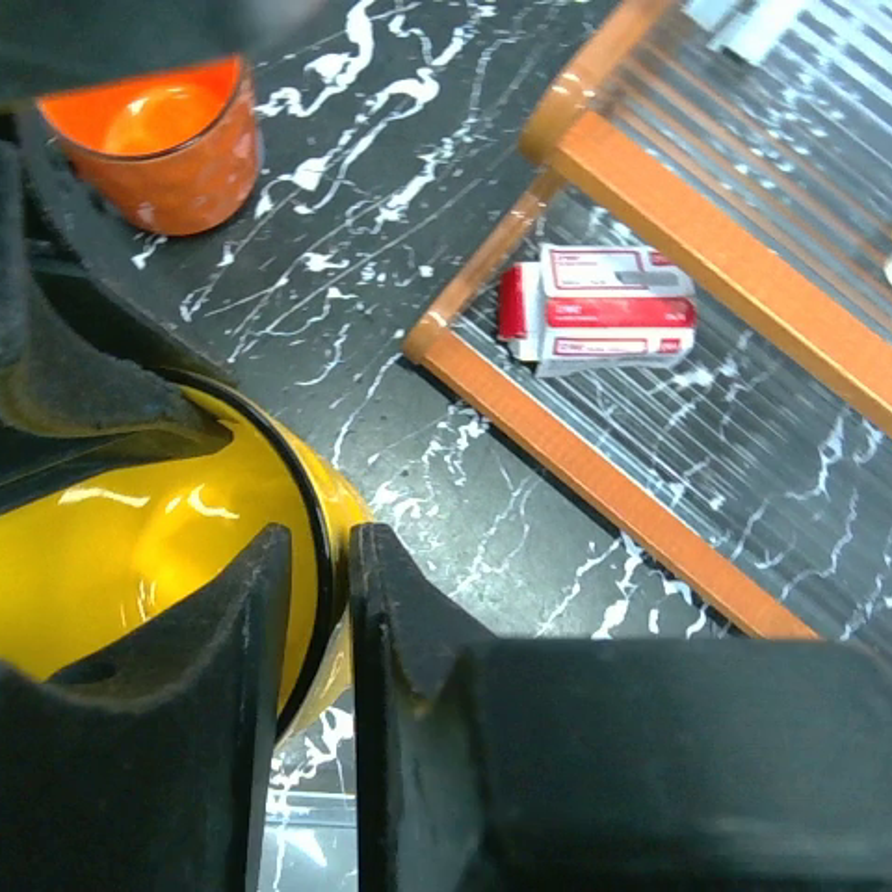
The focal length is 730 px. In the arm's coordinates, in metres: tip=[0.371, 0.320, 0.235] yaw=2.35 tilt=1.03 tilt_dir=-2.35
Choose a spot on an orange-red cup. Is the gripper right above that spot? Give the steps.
Orange-red cup: pixel (149, 162)
Spot straight below the gripper: (320, 535)
Gap right in the image ≈ -0.075 m
Gap up in the image ≈ 0.153 m
Image right, in the arm's axes = (cos(yaw), sin(yaw)) = (cos(2.35), sin(2.35)) = (-0.703, 0.711)
Image up, in the arm's axes = (-sin(yaw), cos(yaw)) = (-0.711, -0.703)
Move = gap right × image right + gap up × image up = -0.075 × (-0.703, 0.711) + 0.153 × (-0.711, -0.703) = (-0.056, -0.161) m
Goal = tip + move = (0.371, 0.320) + (-0.056, -0.161) = (0.315, 0.159) m
Distance to move = √((-0.056)² + (-0.161)²) = 0.170 m
Lined up (within 0.02 m)? 0.170 ≥ 0.02, so no
